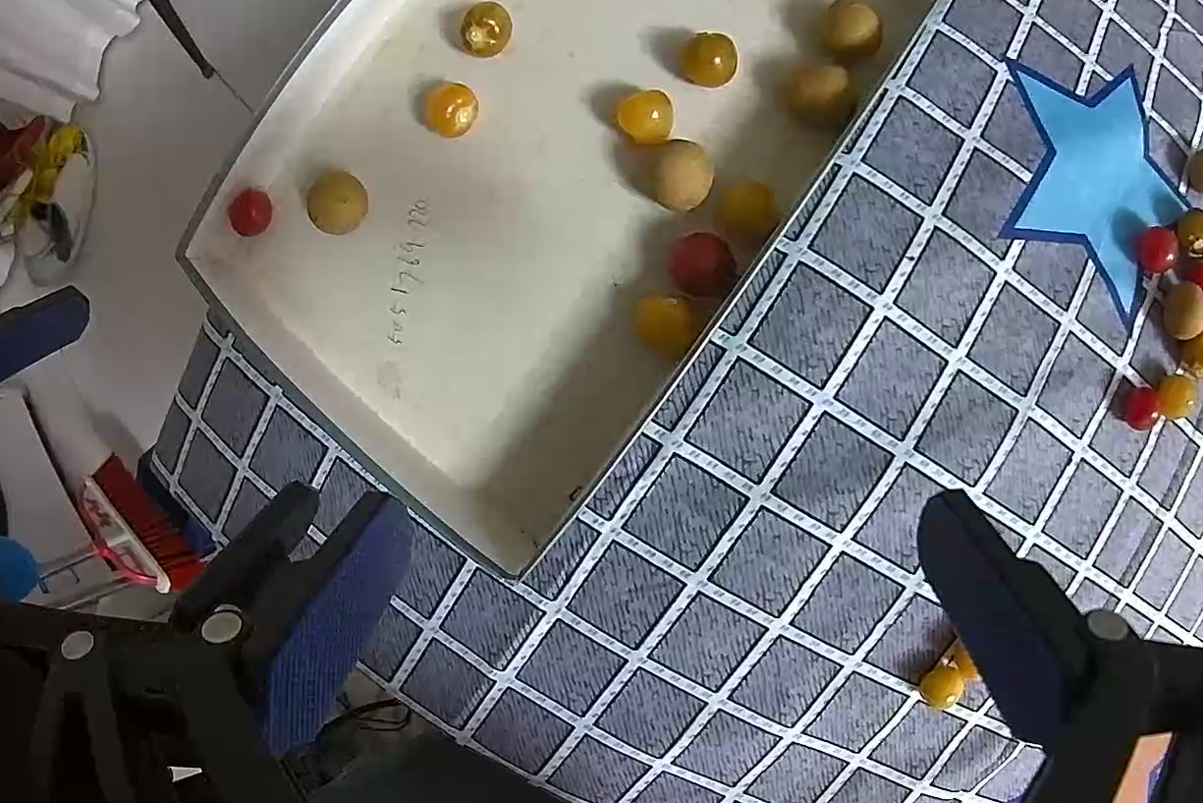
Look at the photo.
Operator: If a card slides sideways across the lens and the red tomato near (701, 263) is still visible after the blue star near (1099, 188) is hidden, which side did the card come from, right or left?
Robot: Right.
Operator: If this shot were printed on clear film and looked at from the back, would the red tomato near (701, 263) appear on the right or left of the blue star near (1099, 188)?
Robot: Right.
